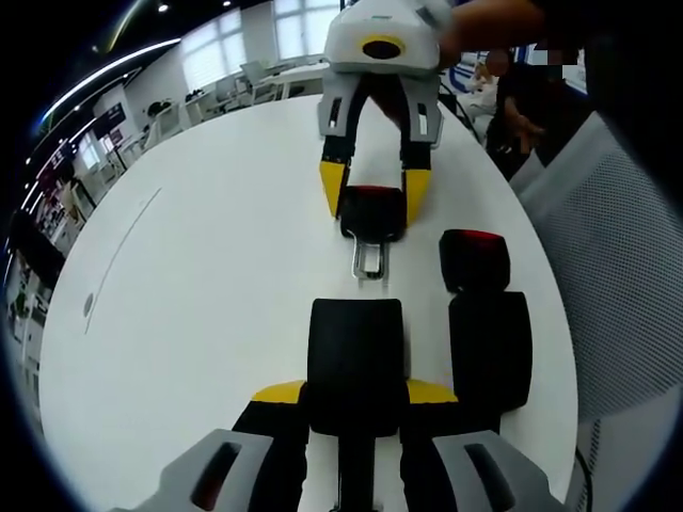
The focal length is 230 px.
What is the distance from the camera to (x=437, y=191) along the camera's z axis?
22.3cm

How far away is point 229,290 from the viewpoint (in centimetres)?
16.7

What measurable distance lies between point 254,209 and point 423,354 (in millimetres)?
207

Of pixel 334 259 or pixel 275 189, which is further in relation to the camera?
pixel 275 189

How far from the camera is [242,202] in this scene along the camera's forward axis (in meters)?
0.226

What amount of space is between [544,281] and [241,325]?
26.7 centimetres

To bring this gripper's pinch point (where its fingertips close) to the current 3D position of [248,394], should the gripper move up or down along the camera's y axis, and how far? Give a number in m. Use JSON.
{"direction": "down", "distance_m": 0.023}

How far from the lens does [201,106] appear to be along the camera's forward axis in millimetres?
2047

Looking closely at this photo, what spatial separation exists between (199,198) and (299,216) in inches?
6.37

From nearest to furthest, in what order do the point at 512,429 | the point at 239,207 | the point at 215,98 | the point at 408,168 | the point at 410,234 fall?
the point at 512,429, the point at 408,168, the point at 410,234, the point at 239,207, the point at 215,98

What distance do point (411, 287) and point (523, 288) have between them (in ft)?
0.347

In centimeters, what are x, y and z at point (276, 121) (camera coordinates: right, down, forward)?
(-15.4, -30.4, 36.8)

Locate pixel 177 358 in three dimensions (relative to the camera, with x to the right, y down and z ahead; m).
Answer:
(-0.143, 0.071, 0.135)

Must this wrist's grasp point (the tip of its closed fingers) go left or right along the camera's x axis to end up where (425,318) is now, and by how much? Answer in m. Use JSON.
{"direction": "right", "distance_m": 0.047}

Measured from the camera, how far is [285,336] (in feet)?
0.484

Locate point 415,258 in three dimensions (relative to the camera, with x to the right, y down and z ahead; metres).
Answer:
(0.050, -0.011, 0.177)

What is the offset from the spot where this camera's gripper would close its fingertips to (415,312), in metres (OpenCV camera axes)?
(0.040, -0.030, 0.039)

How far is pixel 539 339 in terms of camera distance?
0.133 m

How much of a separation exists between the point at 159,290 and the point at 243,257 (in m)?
0.106

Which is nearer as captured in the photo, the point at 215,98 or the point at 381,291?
the point at 381,291

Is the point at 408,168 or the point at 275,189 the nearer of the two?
the point at 408,168

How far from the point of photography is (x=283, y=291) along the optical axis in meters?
0.166

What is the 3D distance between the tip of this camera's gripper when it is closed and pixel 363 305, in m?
0.041

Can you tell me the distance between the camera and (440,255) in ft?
0.536

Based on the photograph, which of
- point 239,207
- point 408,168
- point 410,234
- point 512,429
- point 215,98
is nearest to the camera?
point 512,429

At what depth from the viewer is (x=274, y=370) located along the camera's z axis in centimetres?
13.5

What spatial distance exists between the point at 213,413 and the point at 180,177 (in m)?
0.370
